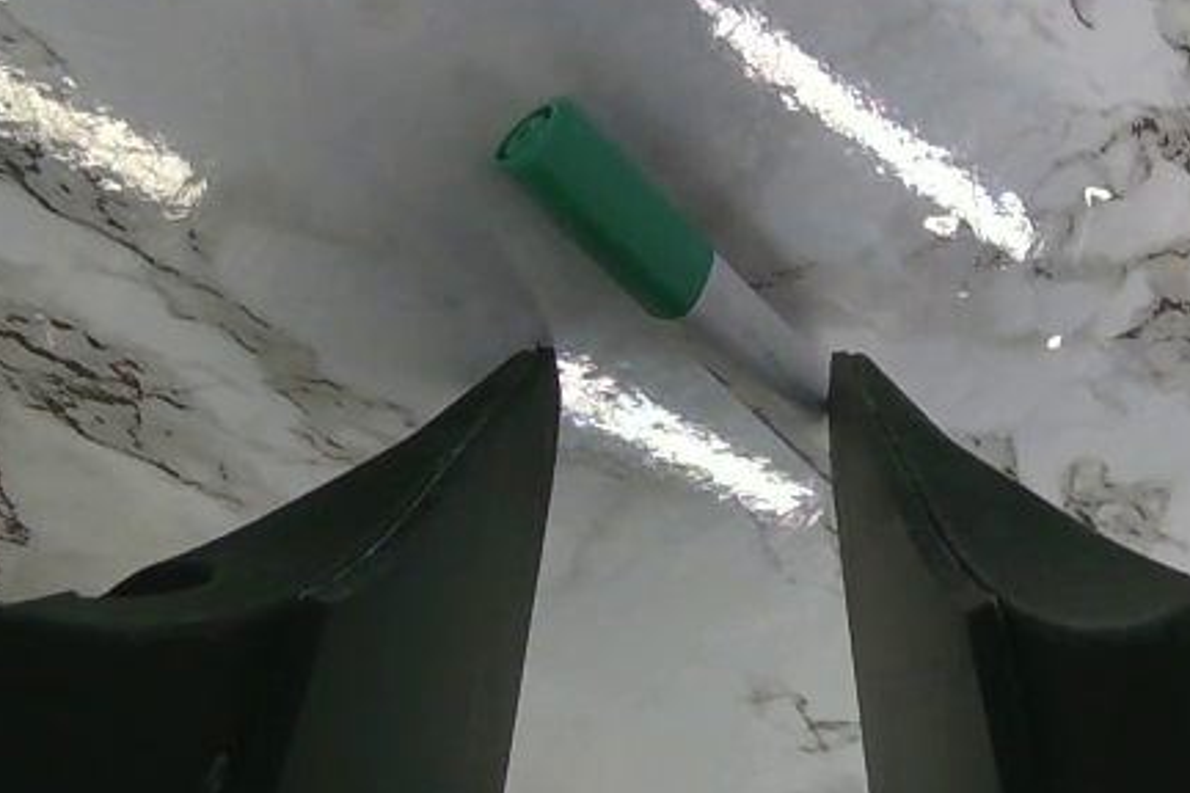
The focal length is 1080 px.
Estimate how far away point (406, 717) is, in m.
0.079
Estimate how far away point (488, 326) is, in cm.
14.7
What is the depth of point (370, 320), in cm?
14.3
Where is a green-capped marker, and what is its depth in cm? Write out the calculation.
Position in the image: (555, 152)
Edges: (635, 298), (697, 235)
Size in the image = sqrt((697 - 635)^2 + (298 - 235)^2) = 88 px
Physical size ≈ 1.1 cm
Depth = focal length * physical size / size in the image = 1080 * 1.1 / 88 = 13.5 cm
